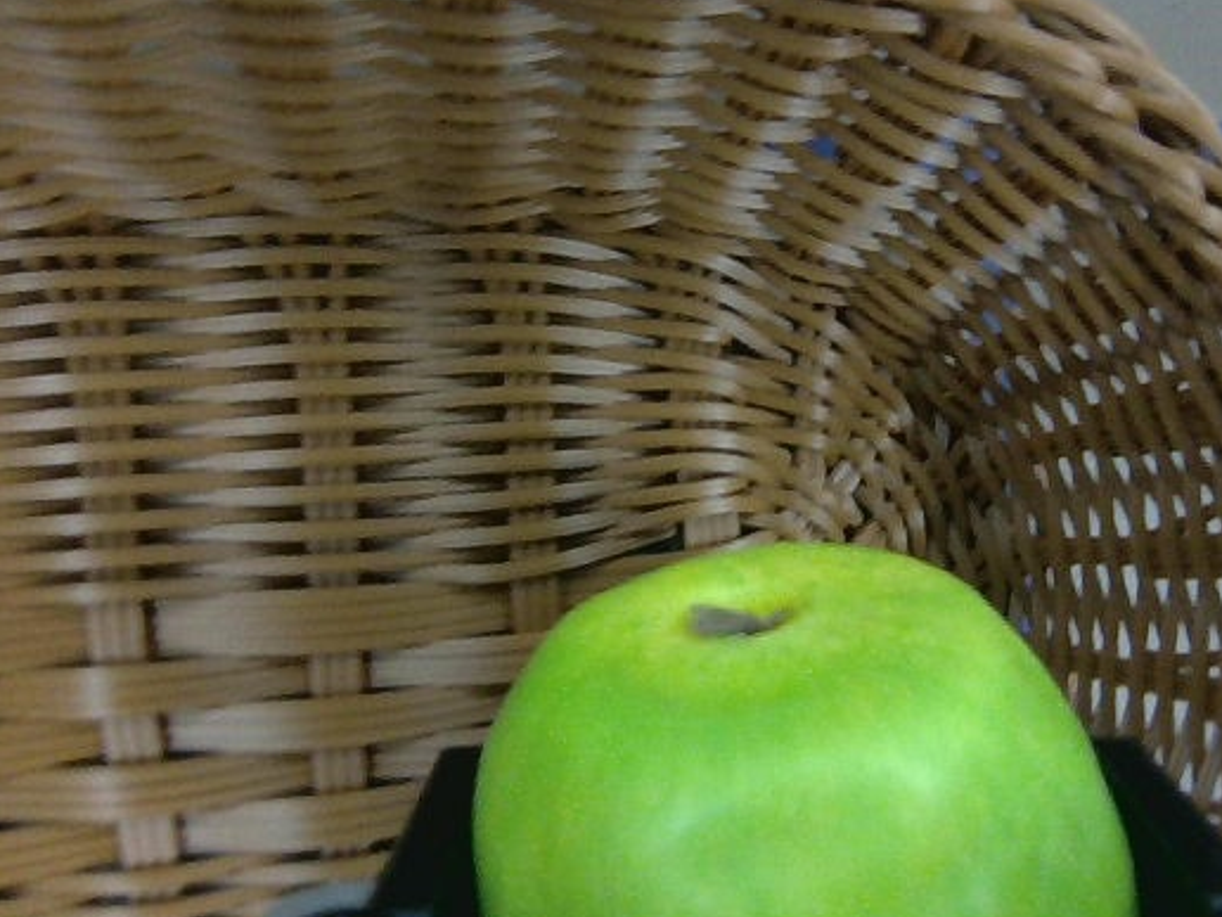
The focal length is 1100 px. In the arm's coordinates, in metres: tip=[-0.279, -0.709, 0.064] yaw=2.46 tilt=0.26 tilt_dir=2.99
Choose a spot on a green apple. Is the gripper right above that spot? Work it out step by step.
Green apple: at (785, 745)
Going straight down, the gripper lands at: (784, 780)
Offset right in the picture ≈ -0.011 m
Offset up in the picture ≈ 0.017 m
Picture right, in the arm's axes = (cos(yaw), sin(yaw)) = (cos(2.46), sin(2.46)) = (-0.777, 0.630)
Picture up, in the arm's axes = (-sin(yaw), cos(yaw)) = (-0.630, -0.777)
Move = offset right × picture right + offset up × picture up = -0.011 × (-0.777, 0.630) + 0.017 × (-0.630, -0.777) = (-0.002, -0.020) m
New position = tip + move = (-0.279, -0.709) + (-0.002, -0.020) = (-0.281, -0.729) m
Length of the move = √((-0.002)² + (-0.020)²) = 0.02010 m
Lined up (within 0.02 m)? 0.02010 ≥ 0.02, so no
